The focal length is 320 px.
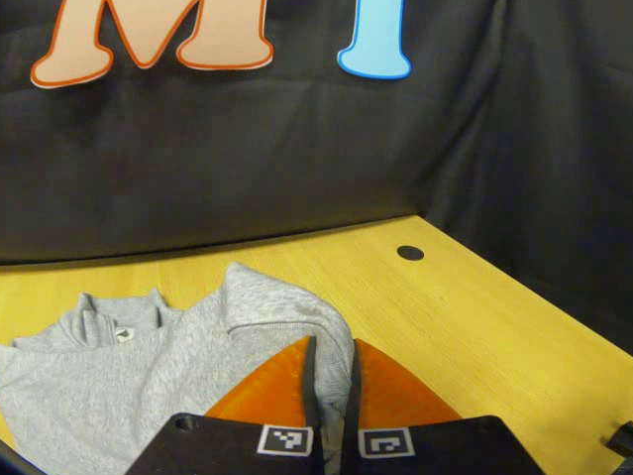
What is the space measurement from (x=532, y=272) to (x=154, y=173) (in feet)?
2.670

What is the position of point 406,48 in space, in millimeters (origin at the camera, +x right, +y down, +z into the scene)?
(155, -376, 449)

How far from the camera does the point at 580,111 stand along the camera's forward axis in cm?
44.8

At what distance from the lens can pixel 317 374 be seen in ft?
0.376

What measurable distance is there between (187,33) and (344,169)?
35.6 centimetres

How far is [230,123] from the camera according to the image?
41.5 cm

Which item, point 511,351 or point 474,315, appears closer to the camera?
point 511,351

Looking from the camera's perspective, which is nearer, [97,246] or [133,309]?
[133,309]

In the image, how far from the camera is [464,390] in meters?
0.287

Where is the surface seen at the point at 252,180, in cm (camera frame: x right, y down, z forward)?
(-10.1, -9.8, 47.7)

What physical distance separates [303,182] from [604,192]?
64.0 centimetres

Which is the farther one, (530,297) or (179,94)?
(530,297)

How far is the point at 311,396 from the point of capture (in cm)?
9.4

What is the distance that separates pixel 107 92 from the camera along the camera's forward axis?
1.015ft

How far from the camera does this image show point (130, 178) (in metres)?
0.394

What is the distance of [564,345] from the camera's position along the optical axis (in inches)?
12.49

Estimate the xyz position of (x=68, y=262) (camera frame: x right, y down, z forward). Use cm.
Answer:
(-41.5, 5.8, 41.0)

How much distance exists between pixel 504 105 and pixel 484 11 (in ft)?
0.818

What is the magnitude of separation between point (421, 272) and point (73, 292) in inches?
21.84

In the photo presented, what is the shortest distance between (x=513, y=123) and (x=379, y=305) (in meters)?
0.529

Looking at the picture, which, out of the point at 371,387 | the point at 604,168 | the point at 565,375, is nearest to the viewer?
the point at 371,387

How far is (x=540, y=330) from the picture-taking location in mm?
352

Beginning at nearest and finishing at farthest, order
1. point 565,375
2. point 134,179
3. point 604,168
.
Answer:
point 565,375
point 134,179
point 604,168
